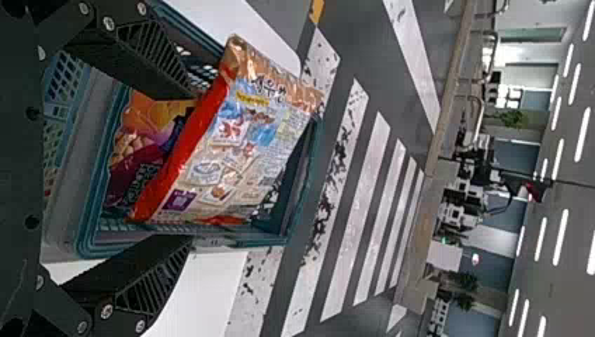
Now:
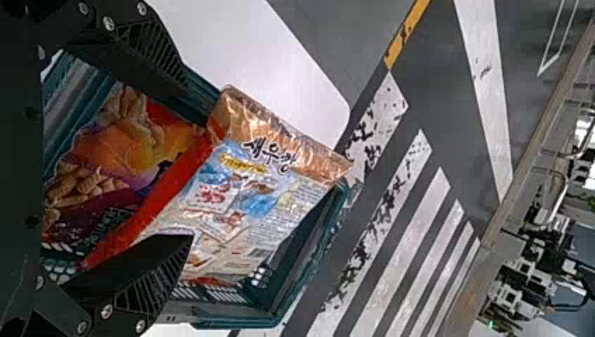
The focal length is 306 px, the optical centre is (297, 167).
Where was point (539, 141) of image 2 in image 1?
[455, 72]
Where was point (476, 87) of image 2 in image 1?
[396, 30]
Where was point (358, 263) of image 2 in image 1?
[325, 214]
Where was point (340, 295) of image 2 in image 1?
[315, 247]
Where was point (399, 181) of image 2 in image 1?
[345, 131]
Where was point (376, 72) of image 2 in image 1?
[305, 29]
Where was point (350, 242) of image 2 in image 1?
[314, 196]
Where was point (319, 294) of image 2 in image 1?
[297, 250]
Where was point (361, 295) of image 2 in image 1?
[333, 243]
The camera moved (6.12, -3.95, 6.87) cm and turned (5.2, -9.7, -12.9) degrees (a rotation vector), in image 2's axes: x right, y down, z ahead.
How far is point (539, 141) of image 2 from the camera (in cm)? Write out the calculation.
In image 1: (455, 72)
Lens distortion: small
Corrected for the turn = (455, 72) rotated by (-5.2, 9.7, 12.9) degrees = (540, 139)
Parallax in y = 139 − 141 = -2 px, too small to triangulate
Estimated depth ≈ 547.4 cm
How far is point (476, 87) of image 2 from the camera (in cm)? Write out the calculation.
In image 1: (396, 30)
Lens distortion: small
Corrected for the turn = (396, 30) rotated by (-5.2, 9.7, 12.9) degrees = (480, 85)
Parallax in x = 480 − 476 = 4 px, too small to triangulate
Estimated depth ≈ 299.1 cm
